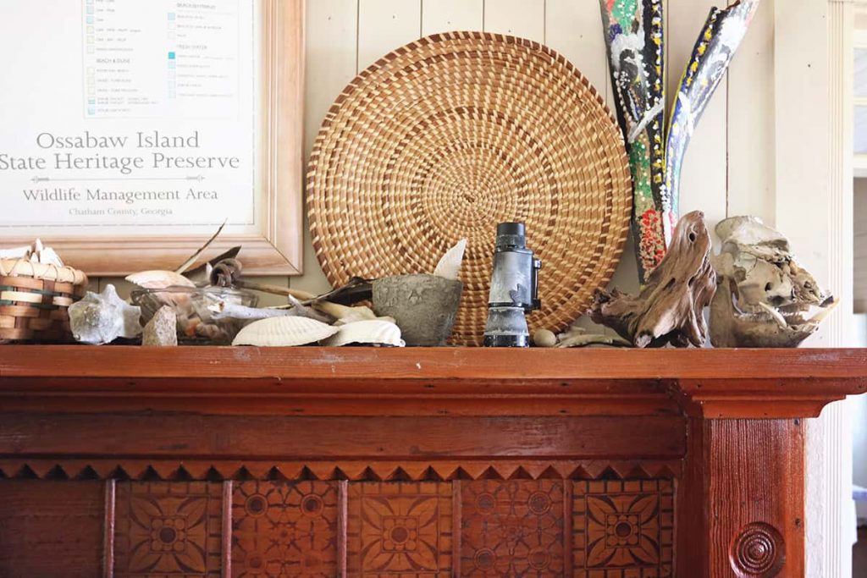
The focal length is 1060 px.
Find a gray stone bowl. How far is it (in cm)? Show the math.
Position in the image: (419, 305)
Edges: (372, 288), (454, 320)
Apparent span = √((454 - 372)² + (320 - 288)²) = 88 px
True span ≈ 11.8 cm
Distance = focal length · true span / apparent span = 1060 · 11.8 / 88 = 142.1 cm
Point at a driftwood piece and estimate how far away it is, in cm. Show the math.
Position in the image: (666, 294)
Edges: (628, 340), (710, 240)
Apparent span = √((710 - 628)² + (340 - 240)²) = 129 px
True span ≈ 17.3 cm
Distance = focal length · true span / apparent span = 1060 · 17.3 / 129 = 142.2 cm
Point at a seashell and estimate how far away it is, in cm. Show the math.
Position in the image: (284, 332)
Edges: (235, 335), (337, 329)
Apparent span = √((337 - 235)² + (335 - 329)²) = 102 px
True span ≈ 13.2 cm
Distance = focal length · true span / apparent span = 1060 · 13.2 / 102 = 137.2 cm
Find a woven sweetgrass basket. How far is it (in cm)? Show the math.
Position in the image: (471, 173)
Edges: (315, 149), (629, 193)
Apparent span = √((629 - 315)² + (193 - 149)²) = 317 px
True span ≈ 48.7 cm
Distance = focal length · true span / apparent span = 1060 · 48.7 / 317 = 162.8 cm
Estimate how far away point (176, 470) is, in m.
1.492
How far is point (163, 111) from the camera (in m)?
1.610
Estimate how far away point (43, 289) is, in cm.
140.8
